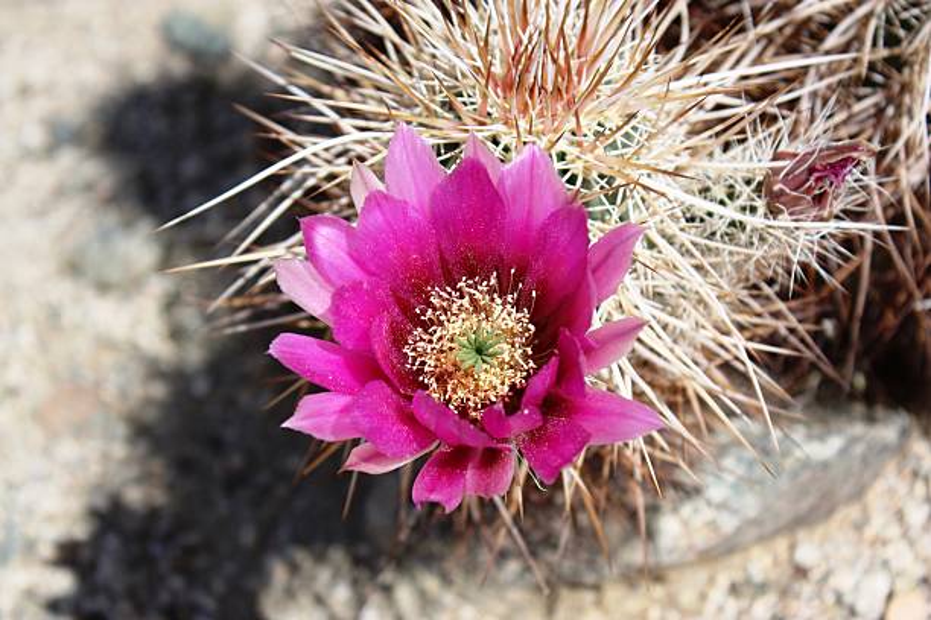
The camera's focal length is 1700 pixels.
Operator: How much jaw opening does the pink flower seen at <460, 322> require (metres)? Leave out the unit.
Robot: 0.064
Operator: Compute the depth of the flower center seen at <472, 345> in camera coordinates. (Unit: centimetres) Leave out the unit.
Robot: 29.8
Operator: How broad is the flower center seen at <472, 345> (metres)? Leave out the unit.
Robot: 0.024
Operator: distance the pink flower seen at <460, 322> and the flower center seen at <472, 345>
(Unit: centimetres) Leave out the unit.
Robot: 0.5
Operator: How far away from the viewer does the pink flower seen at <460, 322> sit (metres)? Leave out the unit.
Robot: 0.300
